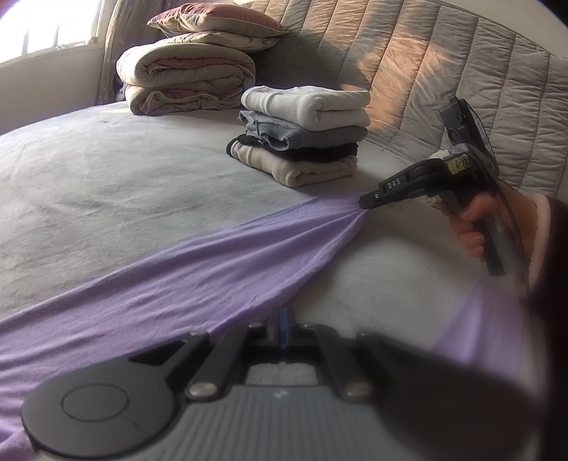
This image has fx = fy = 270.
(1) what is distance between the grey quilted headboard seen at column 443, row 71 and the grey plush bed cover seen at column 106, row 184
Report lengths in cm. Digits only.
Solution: 92.9
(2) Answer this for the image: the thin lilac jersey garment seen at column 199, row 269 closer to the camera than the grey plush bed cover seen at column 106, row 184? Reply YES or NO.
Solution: YES.
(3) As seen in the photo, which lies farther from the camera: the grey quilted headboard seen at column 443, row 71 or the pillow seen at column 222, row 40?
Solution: pillow
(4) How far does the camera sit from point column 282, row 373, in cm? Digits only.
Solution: 16.6
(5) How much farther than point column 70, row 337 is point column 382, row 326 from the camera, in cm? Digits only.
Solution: 7.0
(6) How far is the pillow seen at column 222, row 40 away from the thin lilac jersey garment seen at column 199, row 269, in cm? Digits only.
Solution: 97.8
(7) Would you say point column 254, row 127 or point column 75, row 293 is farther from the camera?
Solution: point column 254, row 127
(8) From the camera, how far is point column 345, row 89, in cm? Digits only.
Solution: 79.3
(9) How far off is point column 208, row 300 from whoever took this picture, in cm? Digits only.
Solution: 20.6
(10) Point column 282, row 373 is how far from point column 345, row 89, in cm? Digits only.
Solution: 93.1
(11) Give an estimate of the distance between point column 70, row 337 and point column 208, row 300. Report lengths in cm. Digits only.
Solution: 12.1
